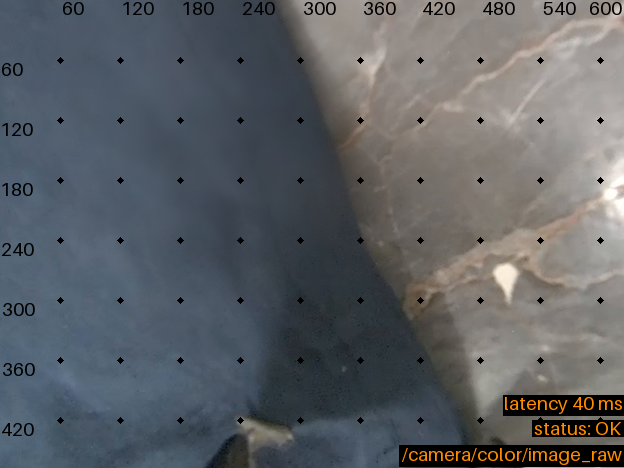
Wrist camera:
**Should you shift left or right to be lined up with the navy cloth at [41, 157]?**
left

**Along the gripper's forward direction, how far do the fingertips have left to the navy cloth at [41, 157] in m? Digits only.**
0.022

